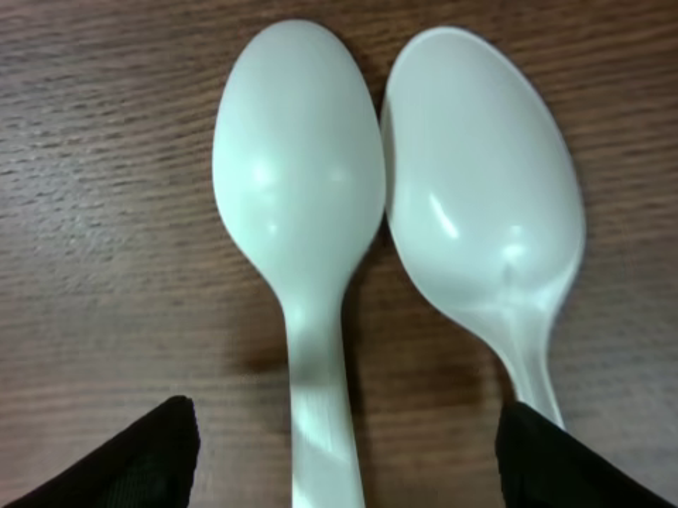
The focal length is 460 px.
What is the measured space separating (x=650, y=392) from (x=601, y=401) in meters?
0.01

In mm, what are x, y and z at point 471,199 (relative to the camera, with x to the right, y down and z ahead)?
(26, -11, 88)

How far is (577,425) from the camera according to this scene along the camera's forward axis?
105mm

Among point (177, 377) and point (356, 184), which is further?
point (177, 377)

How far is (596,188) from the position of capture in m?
0.09

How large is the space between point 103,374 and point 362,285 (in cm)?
6.8

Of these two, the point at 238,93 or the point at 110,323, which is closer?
the point at 238,93

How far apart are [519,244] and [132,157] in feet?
0.27

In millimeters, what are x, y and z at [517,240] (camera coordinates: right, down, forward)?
(35, -3, 89)

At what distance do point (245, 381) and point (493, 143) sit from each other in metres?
0.08

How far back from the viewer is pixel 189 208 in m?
0.10

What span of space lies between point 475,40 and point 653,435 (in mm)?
97

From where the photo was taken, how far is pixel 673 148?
0.296 ft

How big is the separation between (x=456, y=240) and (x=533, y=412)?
3.5cm

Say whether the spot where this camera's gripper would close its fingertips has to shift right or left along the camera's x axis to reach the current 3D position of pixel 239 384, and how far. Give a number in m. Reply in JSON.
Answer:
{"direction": "left", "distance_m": 0.025}

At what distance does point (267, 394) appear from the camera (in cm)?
11.0

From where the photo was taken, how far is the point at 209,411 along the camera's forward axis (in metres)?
0.11

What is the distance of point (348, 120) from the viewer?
8.6cm

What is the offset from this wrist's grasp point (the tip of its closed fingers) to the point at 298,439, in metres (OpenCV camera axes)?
(-0.010, 0.007, 0.008)

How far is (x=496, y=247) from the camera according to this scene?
90 mm

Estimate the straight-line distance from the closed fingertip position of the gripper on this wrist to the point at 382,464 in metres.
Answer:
0.03

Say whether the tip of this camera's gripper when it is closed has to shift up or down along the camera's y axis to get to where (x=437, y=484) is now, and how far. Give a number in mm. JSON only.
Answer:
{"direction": "down", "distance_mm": 22}

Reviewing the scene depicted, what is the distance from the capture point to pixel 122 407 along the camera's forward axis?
11.4cm

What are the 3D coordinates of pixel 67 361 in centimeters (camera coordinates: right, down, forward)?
(-6.6, 2.6, 11.3)

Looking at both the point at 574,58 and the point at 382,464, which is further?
the point at 382,464
